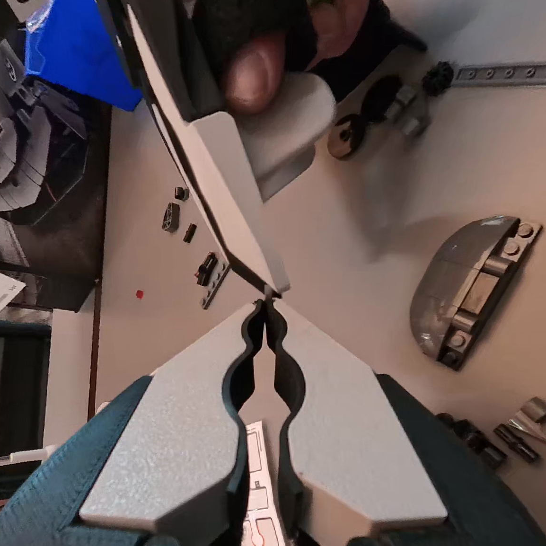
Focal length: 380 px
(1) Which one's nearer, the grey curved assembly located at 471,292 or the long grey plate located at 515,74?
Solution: The grey curved assembly sits closer.
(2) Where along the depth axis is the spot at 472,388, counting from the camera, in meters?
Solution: Roughly 0.154 meters.
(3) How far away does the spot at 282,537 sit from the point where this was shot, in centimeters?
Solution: 19.2 centimeters.
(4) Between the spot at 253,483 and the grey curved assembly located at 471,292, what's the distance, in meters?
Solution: approx 0.164 meters
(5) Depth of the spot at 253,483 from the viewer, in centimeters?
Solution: 21.5 centimeters.
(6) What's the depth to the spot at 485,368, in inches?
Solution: Approximately 6.0 inches.
